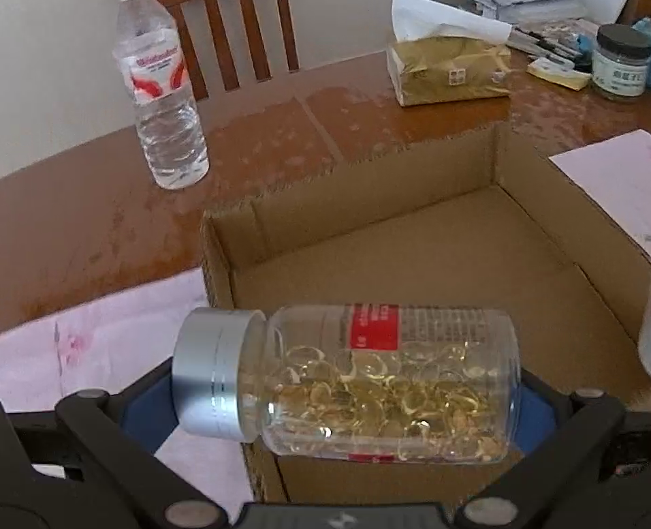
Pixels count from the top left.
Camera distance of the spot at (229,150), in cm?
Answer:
52.7
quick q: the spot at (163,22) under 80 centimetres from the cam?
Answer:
yes
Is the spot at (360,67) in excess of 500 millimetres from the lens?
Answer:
yes
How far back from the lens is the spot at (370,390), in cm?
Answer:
11.9
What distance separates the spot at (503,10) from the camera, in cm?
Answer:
102.6
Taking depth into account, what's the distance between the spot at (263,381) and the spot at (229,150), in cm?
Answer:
43.9
